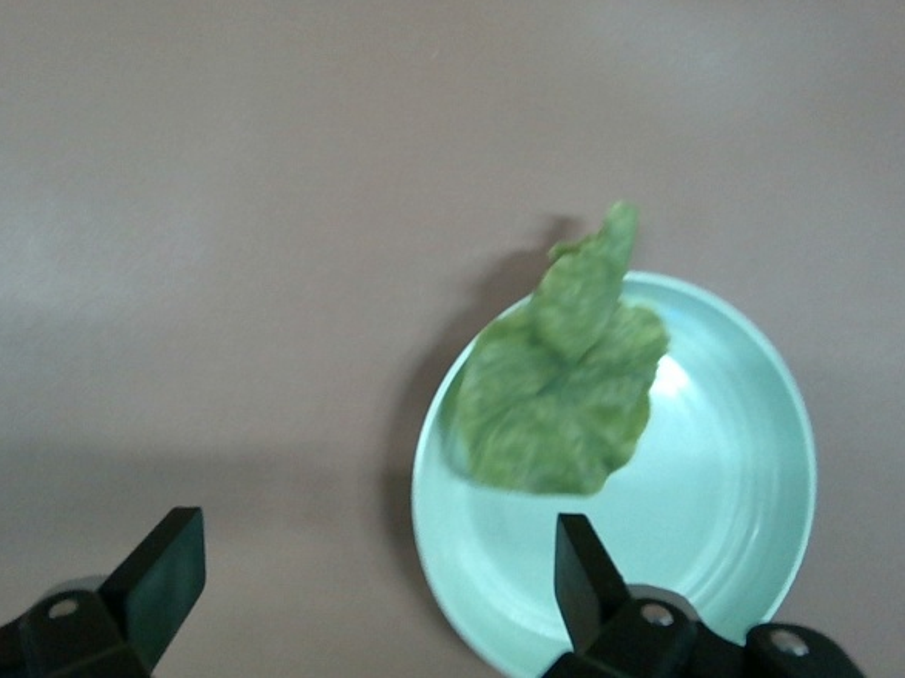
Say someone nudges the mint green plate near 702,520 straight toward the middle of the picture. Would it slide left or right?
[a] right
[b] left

b

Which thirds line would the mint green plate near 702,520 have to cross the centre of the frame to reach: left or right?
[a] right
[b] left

b

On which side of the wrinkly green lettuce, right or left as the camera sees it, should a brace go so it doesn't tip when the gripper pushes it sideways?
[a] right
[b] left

a

